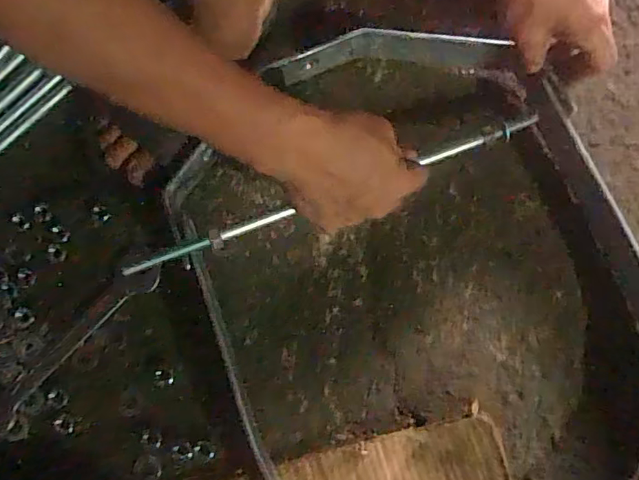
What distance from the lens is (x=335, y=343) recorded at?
496 mm

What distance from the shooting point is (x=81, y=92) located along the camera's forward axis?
20.74 inches

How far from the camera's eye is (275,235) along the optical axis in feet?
1.686

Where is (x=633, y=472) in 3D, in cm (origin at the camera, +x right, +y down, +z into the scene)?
(28.0, 20.7, 46.6)

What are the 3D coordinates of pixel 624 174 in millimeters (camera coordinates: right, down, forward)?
(303, -65, 525)

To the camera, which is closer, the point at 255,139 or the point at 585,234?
the point at 255,139

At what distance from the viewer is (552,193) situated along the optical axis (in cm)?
52.5

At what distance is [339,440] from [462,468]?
0.363 feet

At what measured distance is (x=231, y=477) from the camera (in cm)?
46.6

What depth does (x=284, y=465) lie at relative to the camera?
1.522 ft

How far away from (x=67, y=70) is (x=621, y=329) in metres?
0.513

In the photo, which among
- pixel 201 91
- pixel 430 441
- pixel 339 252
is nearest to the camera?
pixel 201 91

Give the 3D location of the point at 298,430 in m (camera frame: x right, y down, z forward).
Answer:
(-0.020, 0.176, 0.474)

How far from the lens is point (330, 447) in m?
0.467

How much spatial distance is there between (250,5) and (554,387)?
44.4 centimetres

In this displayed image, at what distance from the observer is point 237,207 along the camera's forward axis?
20.69 inches

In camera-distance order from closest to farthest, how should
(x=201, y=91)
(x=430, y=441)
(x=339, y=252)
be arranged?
(x=201, y=91), (x=430, y=441), (x=339, y=252)

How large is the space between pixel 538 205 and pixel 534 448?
0.757ft

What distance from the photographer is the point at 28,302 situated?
50.0 cm

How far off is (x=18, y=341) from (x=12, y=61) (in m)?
0.275

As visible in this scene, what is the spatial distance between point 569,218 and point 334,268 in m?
0.238

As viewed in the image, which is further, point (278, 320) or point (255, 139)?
point (278, 320)
